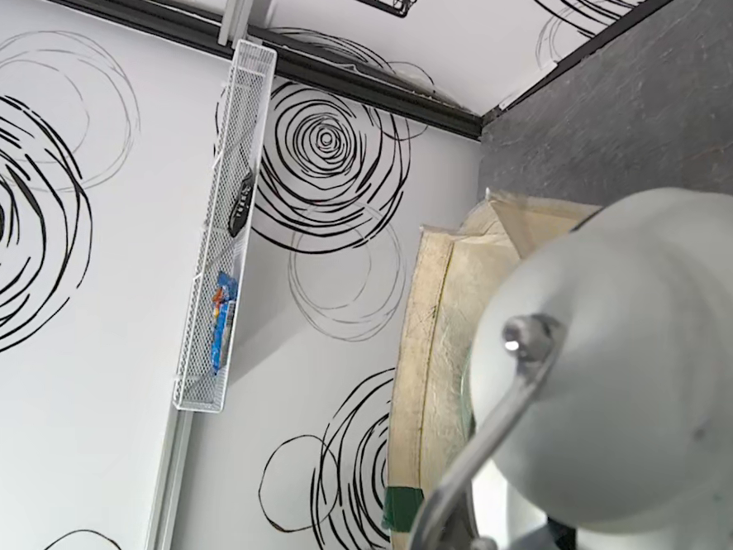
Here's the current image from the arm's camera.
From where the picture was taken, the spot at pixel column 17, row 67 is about 74cm away.
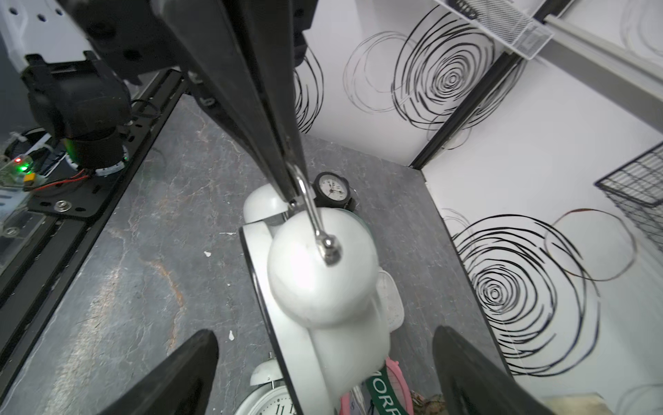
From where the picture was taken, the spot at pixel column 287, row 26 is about 9cm away.
